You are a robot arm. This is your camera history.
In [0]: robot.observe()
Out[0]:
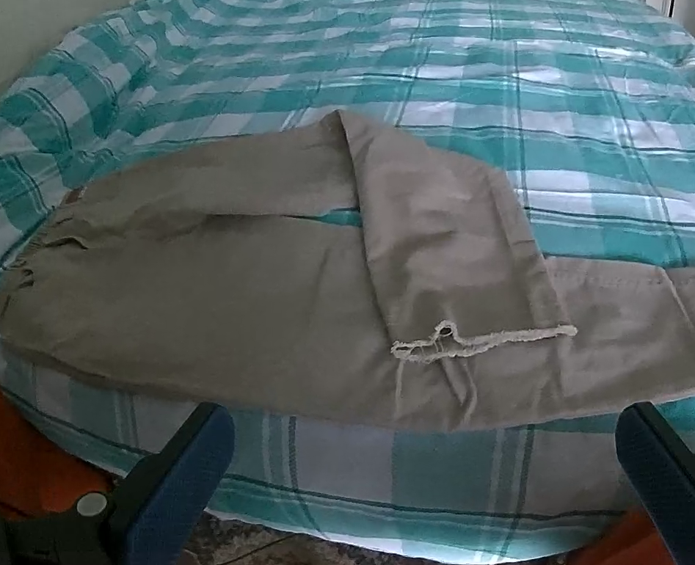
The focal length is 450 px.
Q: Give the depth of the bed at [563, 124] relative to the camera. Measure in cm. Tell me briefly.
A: I'd say 56.0 centimetres.
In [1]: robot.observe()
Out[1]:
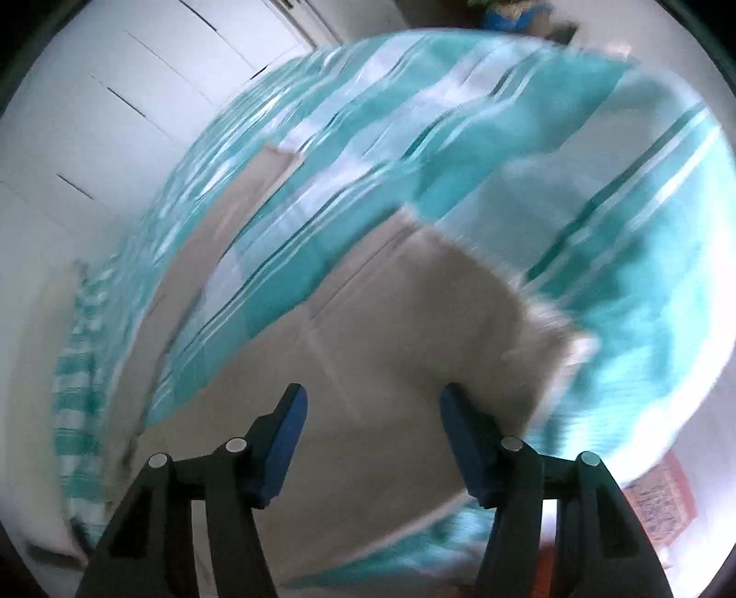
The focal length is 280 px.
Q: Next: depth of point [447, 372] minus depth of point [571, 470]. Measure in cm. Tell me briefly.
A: Point [447, 372] sits 5.8 centimetres further back.
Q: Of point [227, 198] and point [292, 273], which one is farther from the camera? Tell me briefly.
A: Point [227, 198] is more distant.
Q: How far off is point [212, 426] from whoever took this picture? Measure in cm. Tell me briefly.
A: Looks like 19.9 centimetres.
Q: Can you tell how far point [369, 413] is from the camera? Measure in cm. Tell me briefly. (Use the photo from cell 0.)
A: The depth is 30.5 centimetres.
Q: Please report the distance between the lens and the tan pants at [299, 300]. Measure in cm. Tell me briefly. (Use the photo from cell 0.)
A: Approximately 40.3 centimetres.
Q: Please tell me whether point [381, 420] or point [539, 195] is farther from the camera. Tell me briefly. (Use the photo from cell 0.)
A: Farther: point [539, 195]
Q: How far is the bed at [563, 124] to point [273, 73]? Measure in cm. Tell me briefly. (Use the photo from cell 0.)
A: I get 58.2 centimetres.
